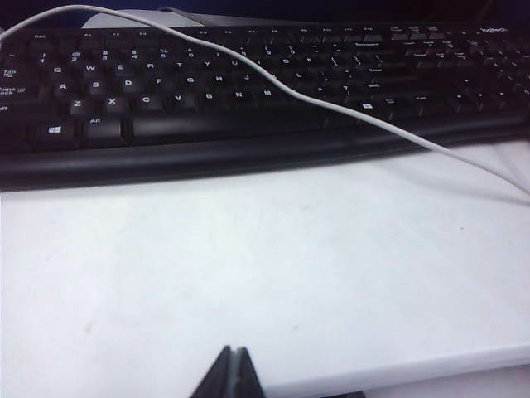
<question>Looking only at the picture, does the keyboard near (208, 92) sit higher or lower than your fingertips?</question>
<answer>higher</answer>
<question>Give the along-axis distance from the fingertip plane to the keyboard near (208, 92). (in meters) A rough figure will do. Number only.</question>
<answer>0.18</answer>
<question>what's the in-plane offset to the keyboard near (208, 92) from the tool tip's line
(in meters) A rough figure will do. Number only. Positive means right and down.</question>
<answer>-0.03, -0.02</answer>
